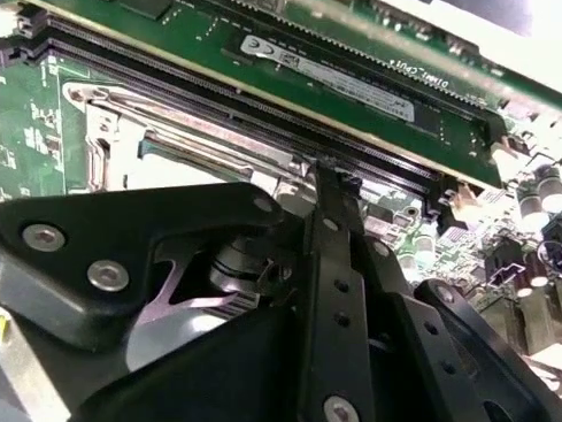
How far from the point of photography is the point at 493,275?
0.549 feet

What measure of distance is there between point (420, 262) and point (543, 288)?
2.06 inches

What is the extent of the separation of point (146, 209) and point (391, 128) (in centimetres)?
6.2

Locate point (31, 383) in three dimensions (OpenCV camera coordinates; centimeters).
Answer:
(-3.7, 2.6, 6.8)

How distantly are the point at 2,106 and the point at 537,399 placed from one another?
19.1 centimetres

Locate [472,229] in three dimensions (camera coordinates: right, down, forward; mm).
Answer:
(71, 7, 167)

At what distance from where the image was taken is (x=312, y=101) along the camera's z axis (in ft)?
0.358

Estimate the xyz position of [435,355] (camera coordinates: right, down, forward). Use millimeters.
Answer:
(28, 27, 82)

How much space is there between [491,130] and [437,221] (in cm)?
3.7

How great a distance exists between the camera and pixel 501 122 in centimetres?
13.1

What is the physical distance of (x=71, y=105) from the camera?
0.164 metres

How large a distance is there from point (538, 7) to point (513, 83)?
8.5cm

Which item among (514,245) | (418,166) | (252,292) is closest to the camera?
(252,292)

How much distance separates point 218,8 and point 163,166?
0.207 feet

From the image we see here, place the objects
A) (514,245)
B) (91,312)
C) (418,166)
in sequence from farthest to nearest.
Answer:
(514,245) > (418,166) > (91,312)

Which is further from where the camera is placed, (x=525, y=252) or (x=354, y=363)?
(x=525, y=252)

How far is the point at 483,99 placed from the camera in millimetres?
131

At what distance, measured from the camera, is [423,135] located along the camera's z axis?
116 mm

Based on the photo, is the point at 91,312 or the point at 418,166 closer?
the point at 91,312

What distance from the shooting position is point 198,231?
9.5cm

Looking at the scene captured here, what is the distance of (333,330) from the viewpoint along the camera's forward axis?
0.077m

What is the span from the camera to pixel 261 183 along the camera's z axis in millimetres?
165

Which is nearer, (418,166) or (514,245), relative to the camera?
(418,166)
